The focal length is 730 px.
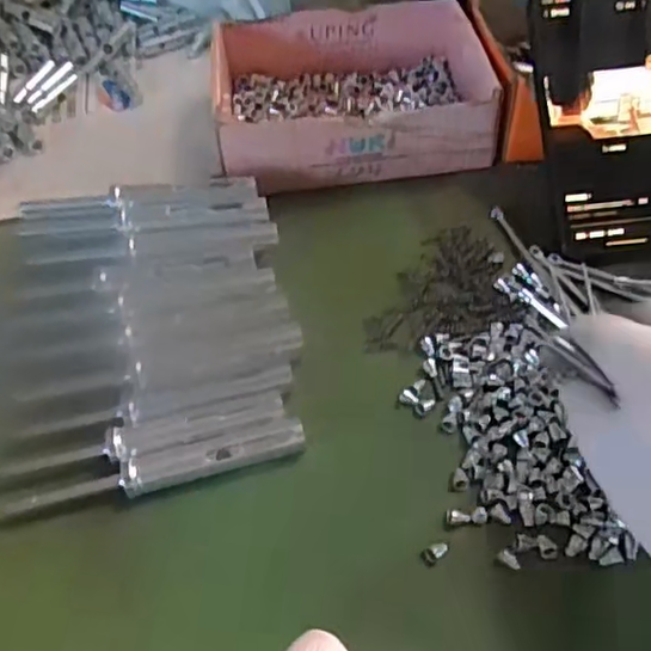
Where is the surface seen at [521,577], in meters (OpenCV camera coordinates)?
(0.086, 0.110, 0.315)

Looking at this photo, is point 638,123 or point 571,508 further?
point 638,123

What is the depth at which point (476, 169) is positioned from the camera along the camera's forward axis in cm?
47.5

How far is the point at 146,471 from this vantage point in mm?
343

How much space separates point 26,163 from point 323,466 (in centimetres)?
32.3

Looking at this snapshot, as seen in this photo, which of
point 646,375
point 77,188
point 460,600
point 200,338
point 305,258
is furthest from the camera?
point 77,188

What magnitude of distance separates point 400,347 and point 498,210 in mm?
117

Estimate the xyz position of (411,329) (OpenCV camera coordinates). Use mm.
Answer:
(47, 2, 399)

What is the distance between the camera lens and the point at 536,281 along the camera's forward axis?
412 mm

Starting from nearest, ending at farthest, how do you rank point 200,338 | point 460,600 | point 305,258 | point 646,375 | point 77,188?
point 646,375 → point 460,600 → point 200,338 → point 305,258 → point 77,188

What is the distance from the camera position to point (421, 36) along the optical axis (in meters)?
0.539

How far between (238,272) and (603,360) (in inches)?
7.75

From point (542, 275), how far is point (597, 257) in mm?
36

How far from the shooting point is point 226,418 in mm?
359

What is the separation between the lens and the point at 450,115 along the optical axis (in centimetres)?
44.2

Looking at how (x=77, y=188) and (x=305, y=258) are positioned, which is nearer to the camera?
(x=305, y=258)

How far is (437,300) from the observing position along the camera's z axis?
41.0cm

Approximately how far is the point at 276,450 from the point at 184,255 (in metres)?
0.127

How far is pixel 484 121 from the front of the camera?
1.473ft

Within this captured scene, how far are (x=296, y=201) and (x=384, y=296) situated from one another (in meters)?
0.091

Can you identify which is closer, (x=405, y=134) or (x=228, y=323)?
(x=228, y=323)

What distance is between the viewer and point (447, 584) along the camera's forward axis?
31.7 centimetres

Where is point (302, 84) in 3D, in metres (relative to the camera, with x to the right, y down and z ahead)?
(-0.017, -0.180, 0.546)
